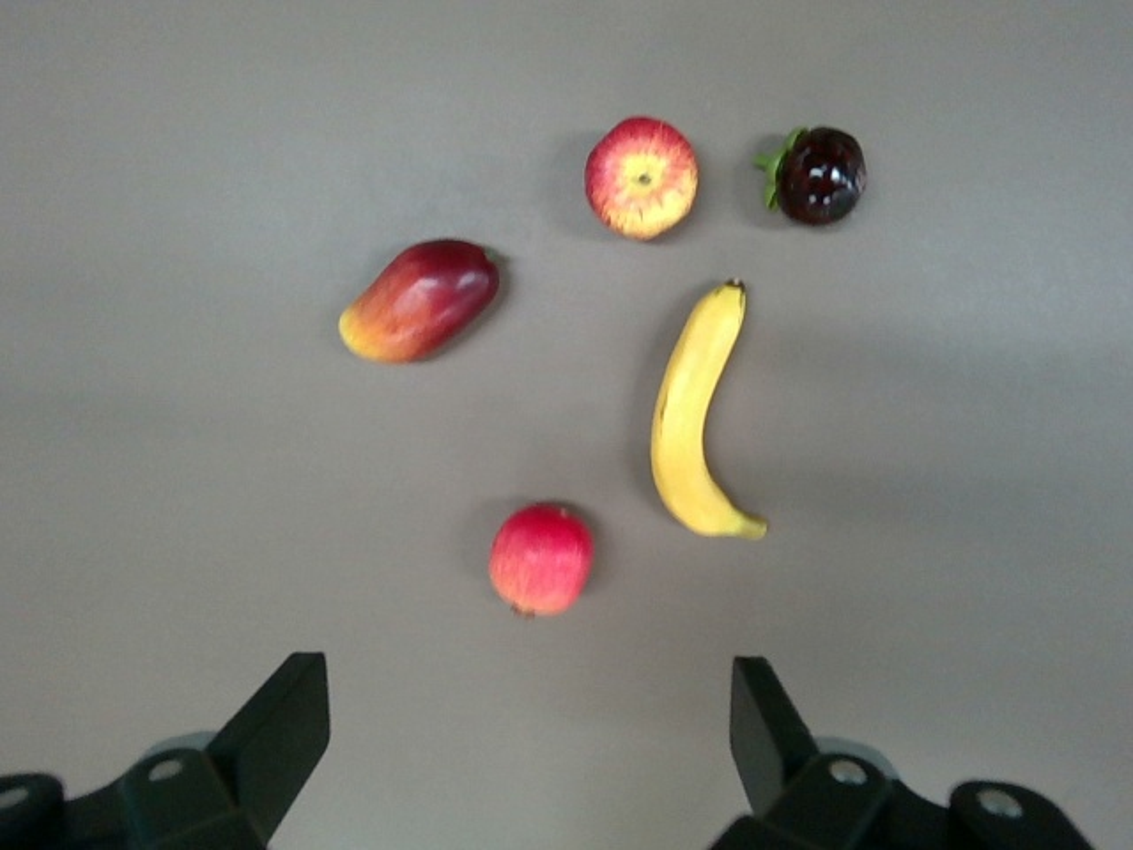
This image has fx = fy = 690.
1. Report the vector from the camera to the banana as three numbers in millimetres, with axes x right, y down, z forward.
86, 45, 499
2. Give the 3D coordinates of the apple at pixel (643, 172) relative to the camera origin, in millimetres, with the axis convention x right, y down, z forward.
44, -162, 427
